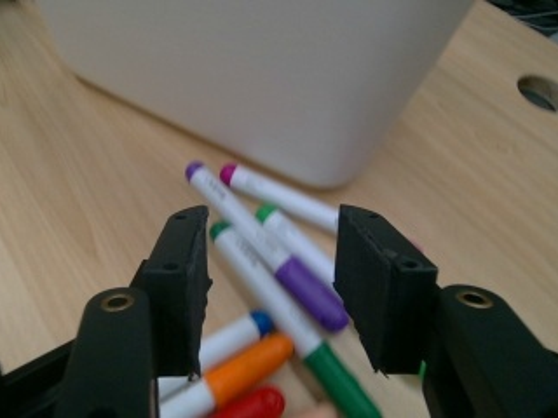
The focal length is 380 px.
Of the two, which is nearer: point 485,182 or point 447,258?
point 447,258

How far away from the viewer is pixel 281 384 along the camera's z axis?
0.20m

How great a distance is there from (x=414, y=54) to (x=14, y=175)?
23.8 centimetres

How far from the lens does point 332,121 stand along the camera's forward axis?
19.6cm

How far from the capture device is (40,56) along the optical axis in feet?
0.94

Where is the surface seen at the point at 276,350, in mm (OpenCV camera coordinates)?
(-2, 71, 190)

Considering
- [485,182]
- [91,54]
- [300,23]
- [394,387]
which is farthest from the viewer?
[485,182]

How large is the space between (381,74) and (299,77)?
37 mm

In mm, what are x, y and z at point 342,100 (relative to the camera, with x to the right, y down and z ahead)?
(30, -52, 183)

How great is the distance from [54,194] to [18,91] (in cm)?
10.2

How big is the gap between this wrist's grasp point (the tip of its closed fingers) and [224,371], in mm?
99

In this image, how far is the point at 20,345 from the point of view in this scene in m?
0.18

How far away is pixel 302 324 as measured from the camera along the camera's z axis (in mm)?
198

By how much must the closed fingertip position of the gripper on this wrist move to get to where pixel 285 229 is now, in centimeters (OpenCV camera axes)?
(0.6, 0.3, 11.4)

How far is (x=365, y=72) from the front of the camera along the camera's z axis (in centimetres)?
16.7

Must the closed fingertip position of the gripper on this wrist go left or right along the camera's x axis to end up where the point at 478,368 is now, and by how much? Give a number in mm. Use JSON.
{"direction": "right", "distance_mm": 31}

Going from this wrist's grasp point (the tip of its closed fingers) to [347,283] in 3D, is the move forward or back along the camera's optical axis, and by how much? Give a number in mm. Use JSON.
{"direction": "back", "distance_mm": 17}

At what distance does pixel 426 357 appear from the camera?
3.07 inches

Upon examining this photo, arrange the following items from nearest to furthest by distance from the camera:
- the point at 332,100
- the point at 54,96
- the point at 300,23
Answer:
1. the point at 300,23
2. the point at 332,100
3. the point at 54,96

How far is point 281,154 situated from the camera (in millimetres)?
231

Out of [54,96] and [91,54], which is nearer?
[91,54]

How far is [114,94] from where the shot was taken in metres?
0.26

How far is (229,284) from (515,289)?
17.9 centimetres

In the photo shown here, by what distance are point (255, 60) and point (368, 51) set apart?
54 millimetres

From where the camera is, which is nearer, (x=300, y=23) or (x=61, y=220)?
(x=300, y=23)

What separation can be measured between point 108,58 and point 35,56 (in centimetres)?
10.6

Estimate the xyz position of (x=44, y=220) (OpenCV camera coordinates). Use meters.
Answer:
(-0.142, 0.007, 0.215)
